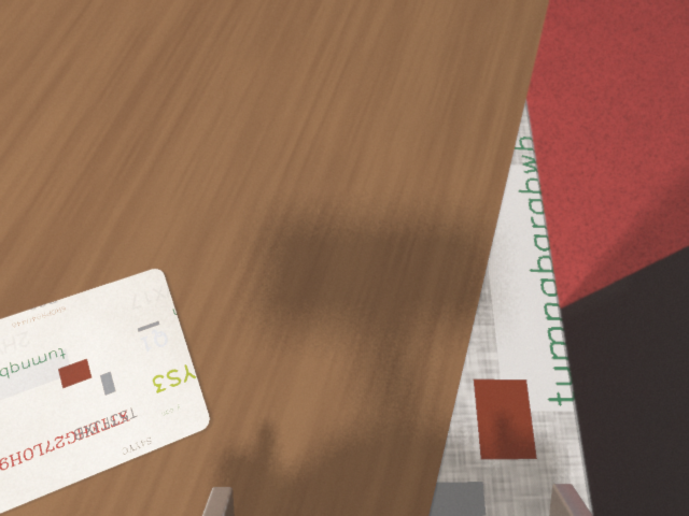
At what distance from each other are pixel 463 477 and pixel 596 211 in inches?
34.37

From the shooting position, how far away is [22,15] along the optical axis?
7.65 inches

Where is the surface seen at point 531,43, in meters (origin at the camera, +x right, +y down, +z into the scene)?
(0.081, -0.093, 0.219)

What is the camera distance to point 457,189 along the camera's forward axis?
18.9 cm

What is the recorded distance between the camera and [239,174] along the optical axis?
18.1 centimetres

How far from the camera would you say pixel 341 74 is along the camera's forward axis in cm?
20.1

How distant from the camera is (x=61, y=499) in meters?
0.140

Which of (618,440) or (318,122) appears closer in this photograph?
(318,122)

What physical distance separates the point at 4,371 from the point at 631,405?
2.285 feet

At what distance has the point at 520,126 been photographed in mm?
203

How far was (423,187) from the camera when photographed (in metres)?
0.188

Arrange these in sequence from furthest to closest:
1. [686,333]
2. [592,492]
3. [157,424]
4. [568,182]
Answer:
[568,182] > [592,492] > [686,333] > [157,424]

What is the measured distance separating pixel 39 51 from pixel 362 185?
5.21 inches

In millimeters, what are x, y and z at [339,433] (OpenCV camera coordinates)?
(-1, 54, 154)

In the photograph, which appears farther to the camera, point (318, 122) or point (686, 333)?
point (686, 333)

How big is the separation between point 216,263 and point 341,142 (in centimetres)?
6.6

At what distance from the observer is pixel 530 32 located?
221 mm
